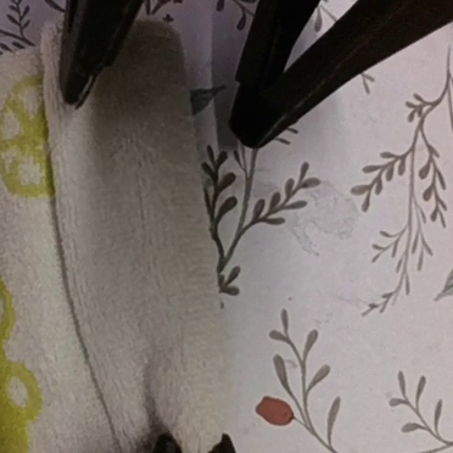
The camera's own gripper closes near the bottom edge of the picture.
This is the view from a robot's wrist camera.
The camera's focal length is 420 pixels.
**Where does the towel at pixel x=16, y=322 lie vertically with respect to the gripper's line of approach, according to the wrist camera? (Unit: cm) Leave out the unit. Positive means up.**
+2.7

